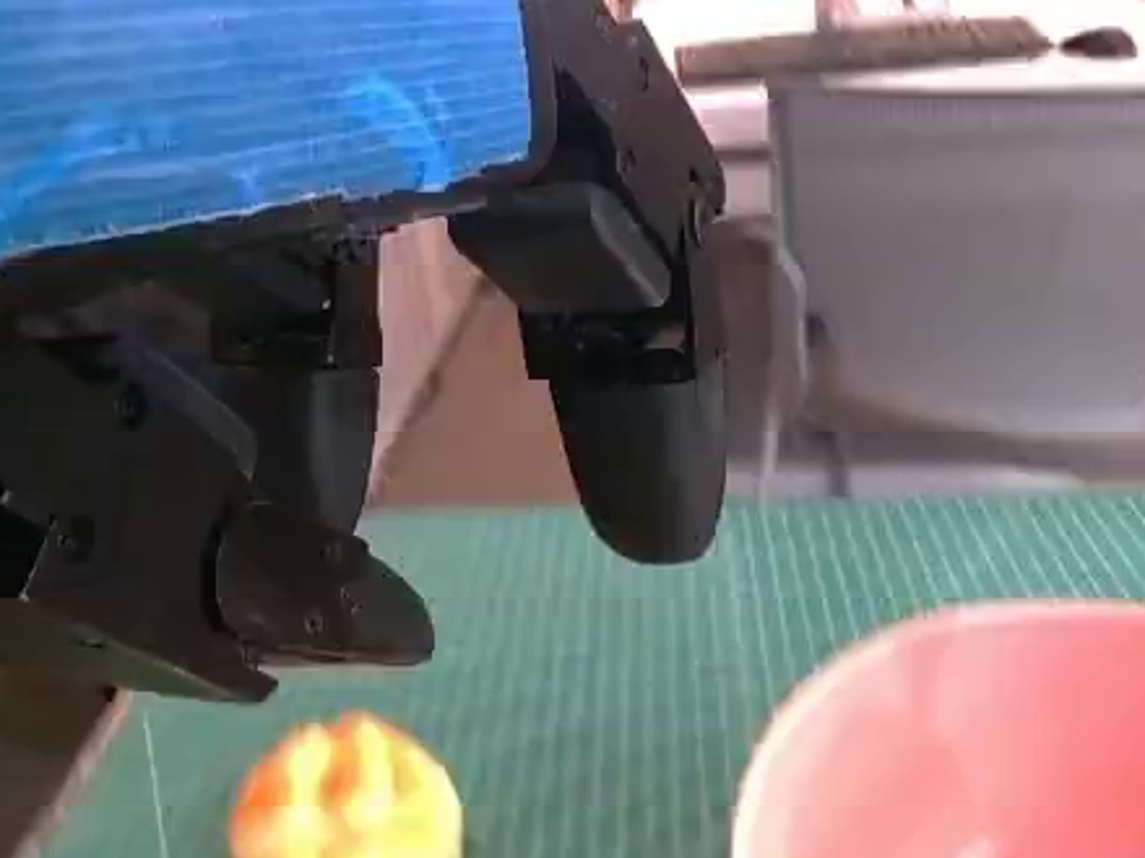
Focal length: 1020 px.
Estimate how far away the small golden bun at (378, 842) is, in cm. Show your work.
Real size ≈ 7.3 cm
Edges: (230, 842), (461, 842)
Size in pixels = 461 - 230 = 231 px
Distance = focal length × real size / size in pixels = 1020 × 7.3 / 231 = 32.2 cm
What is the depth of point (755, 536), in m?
0.500
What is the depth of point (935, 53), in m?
1.094
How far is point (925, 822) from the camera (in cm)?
29.1
